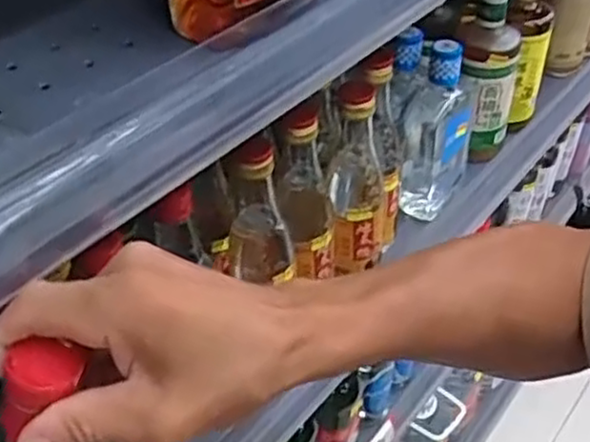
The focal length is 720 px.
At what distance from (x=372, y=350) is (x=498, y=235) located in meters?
0.106

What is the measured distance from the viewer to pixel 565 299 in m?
0.376

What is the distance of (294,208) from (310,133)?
7.2 cm

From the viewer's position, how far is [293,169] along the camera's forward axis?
22.99 inches

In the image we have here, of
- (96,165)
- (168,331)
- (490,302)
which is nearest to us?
(168,331)

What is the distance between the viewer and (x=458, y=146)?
2.371ft

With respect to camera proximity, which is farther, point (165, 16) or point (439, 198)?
point (439, 198)

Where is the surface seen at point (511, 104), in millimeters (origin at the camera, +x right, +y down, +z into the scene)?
(242, -131, 798)

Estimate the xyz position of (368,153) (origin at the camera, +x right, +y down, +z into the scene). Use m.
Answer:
(0.062, -0.057, 0.607)

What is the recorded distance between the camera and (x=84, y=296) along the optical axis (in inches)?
10.88

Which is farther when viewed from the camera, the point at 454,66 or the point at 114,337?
the point at 454,66

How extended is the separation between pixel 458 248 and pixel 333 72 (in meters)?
0.127

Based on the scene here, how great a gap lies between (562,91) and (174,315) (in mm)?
748

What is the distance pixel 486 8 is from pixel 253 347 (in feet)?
1.716

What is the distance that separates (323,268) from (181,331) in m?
0.351

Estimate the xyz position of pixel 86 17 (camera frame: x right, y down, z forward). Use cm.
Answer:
(-10.8, -10.5, 37.8)

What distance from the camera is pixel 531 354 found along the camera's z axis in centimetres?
38.4

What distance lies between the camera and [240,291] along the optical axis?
0.316 meters

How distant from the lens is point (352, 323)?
1.023ft

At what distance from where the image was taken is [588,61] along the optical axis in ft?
3.078

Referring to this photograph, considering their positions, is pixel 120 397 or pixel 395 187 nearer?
pixel 120 397

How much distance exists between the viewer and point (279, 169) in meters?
0.584

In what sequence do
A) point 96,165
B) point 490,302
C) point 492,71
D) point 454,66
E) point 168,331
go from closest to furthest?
point 168,331 < point 96,165 < point 490,302 < point 454,66 < point 492,71
